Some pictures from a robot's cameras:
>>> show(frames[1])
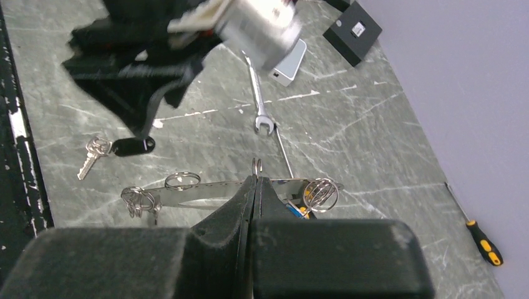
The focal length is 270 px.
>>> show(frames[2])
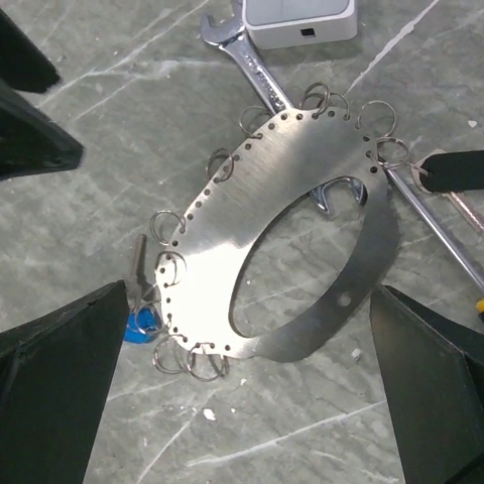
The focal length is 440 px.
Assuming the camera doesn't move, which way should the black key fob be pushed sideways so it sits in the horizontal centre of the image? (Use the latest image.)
Left

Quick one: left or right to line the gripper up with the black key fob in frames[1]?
Left

